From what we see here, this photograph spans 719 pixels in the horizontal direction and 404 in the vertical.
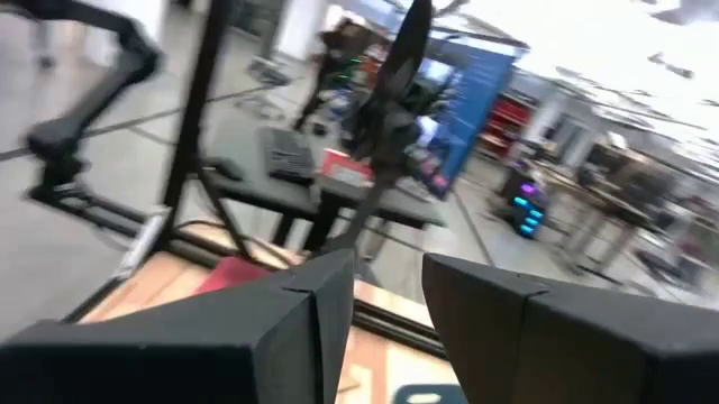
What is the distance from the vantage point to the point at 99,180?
2.28 meters

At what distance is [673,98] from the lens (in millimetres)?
4652

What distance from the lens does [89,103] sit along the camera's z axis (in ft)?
2.28

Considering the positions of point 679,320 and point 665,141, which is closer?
point 679,320

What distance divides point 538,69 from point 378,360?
503.4 centimetres

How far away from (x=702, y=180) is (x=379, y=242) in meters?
4.93

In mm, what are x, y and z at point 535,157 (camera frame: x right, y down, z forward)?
(2611, -685, 5394)

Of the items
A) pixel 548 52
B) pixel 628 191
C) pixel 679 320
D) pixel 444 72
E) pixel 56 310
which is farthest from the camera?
pixel 548 52

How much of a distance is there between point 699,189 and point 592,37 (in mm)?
2267

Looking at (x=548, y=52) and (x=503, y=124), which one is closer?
(x=548, y=52)

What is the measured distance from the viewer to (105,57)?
12.827 feet

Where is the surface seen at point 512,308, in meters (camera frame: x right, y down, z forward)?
(0.029, 0.020, 0.069)

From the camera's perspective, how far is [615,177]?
4.50 meters

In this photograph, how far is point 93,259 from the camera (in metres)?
1.75

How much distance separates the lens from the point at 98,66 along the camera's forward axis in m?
3.91

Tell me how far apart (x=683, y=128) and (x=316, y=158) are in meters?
5.39

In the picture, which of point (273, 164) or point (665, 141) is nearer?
point (273, 164)

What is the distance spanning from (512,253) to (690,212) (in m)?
2.28

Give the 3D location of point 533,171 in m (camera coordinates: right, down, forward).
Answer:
(2.505, -0.471, 5.244)

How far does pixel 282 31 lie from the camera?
16.512ft

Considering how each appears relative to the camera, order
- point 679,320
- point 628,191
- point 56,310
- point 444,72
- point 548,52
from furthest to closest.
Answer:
point 548,52 > point 628,191 > point 56,310 > point 444,72 > point 679,320

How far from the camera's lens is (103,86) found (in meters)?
0.70

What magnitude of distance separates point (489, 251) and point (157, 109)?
3.78 m
